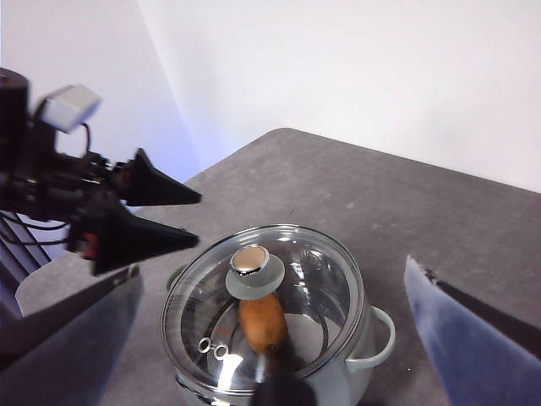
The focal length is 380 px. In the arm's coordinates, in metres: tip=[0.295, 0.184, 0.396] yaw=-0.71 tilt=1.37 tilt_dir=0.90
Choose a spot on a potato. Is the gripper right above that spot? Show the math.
Potato: at (261, 323)
Going straight down, the gripper lands: below the picture
Gap right in the picture ≈ -0.057 m
Gap up in the picture ≈ 0.207 m
Picture right, in the arm's axes = (cos(yaw), sin(yaw)) = (cos(-0.71), sin(-0.71)) = (0.758, -0.652)
Picture up, in the arm's axes = (-sin(yaw), cos(yaw)) = (0.652, 0.758)
Move = gap right × picture right + gap up × picture up = -0.057 × (0.758, -0.652) + 0.207 × (0.652, 0.758) = (0.092, 0.194) m
Goal = tip + move = (0.295, 0.184) + (0.092, 0.194) = (0.387, 0.378) m
Length of the move = √(0.092² + 0.194²) = 0.215 m
Lined up (within 0.02 m)? 0.215 ≥ 0.02, so no
